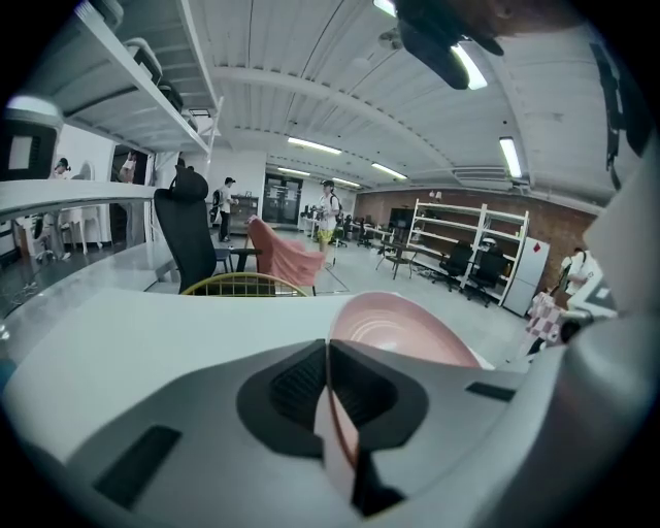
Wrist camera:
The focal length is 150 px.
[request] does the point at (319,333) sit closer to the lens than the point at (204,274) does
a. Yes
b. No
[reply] a.
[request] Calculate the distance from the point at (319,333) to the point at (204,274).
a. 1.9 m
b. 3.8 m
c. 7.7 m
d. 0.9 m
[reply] d.
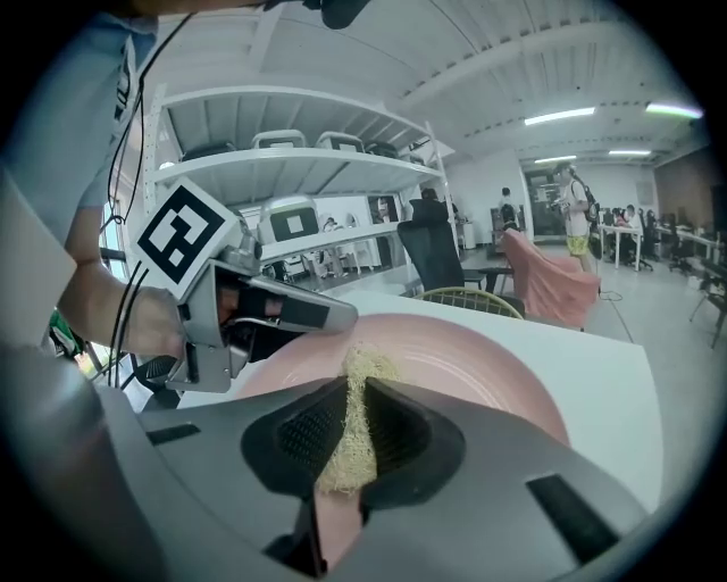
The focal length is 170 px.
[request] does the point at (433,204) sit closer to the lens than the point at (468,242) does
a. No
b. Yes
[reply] b.
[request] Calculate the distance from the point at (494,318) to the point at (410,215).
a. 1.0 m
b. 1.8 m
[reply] b.
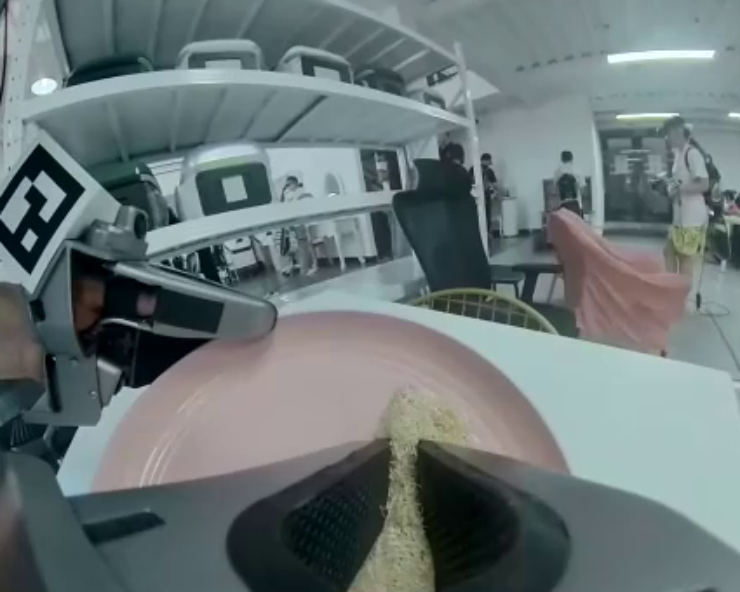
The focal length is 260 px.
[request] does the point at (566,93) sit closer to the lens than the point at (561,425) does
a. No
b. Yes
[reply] a.
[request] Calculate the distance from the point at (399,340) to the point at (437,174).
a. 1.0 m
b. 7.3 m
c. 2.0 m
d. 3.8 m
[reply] a.
